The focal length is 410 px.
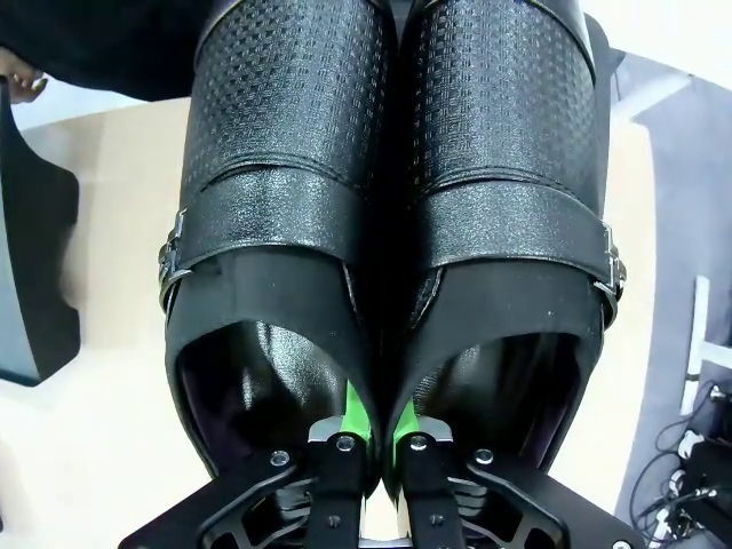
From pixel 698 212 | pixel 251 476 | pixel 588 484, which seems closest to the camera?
pixel 251 476

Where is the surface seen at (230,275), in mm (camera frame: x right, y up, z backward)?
(-37, 2, -107)

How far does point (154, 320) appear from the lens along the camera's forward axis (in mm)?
311

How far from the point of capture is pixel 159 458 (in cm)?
31.6

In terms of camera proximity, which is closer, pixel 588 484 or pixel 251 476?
pixel 251 476

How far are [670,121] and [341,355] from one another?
153.5 cm

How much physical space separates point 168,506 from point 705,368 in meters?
1.579

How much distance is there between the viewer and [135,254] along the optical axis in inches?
12.20

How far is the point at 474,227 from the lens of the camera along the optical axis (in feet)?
0.334

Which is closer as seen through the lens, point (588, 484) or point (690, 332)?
point (588, 484)

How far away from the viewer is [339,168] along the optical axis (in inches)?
4.59

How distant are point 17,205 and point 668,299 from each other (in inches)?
59.94

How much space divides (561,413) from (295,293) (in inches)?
3.48

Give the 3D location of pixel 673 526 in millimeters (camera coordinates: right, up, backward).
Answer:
(1143, -909, -1033)

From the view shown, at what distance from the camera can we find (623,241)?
29.1 centimetres

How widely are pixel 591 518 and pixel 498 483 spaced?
0.025 meters

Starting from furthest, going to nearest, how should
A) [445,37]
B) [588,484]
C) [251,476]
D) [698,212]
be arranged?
[698,212] > [588,484] > [445,37] > [251,476]

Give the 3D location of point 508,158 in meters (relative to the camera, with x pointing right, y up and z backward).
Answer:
(0.038, 0.033, -0.103)

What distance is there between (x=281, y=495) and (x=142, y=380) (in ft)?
0.922

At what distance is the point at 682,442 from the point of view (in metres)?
1.088

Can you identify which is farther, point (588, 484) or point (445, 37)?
point (588, 484)

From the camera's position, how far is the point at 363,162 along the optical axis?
0.121 m

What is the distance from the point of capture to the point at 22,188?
23.4 centimetres
